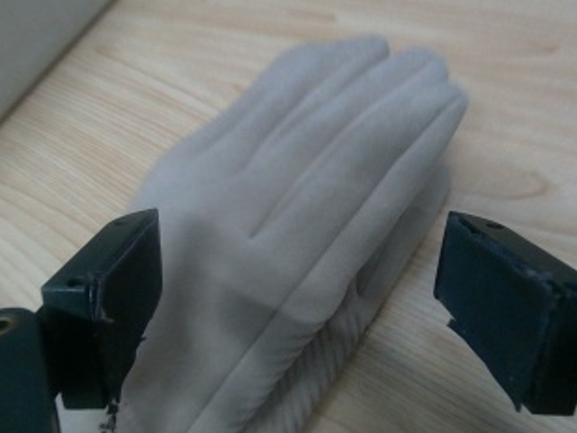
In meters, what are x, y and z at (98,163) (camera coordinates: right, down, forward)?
(-0.097, -0.027, 0.199)

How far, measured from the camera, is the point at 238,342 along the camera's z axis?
104 millimetres

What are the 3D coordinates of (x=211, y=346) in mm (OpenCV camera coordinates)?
(-20, 34, 105)

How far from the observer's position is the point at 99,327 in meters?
0.064

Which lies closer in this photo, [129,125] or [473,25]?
[473,25]

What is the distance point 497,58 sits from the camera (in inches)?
6.81

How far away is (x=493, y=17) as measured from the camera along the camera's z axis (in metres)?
0.185

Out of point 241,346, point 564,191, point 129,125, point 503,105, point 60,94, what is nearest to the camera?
point 241,346

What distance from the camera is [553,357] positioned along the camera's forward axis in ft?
0.223

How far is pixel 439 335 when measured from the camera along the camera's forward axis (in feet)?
0.419

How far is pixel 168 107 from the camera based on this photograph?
0.207 meters

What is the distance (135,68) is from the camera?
0.755 feet

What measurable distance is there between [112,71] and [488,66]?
19.8 centimetres

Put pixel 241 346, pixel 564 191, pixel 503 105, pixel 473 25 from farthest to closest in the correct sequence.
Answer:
pixel 473 25 → pixel 503 105 → pixel 564 191 → pixel 241 346

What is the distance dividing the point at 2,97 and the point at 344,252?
9.35 inches

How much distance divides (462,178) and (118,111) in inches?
6.83

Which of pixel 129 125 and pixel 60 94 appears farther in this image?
pixel 60 94

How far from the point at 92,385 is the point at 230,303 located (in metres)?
0.048

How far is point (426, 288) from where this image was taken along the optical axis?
130mm

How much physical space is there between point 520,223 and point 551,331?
3.19 inches

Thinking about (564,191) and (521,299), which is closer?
(521,299)

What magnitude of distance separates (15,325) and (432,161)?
0.104 metres

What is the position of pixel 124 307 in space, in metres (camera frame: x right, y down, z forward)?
(-0.031, 0.017, 0.074)
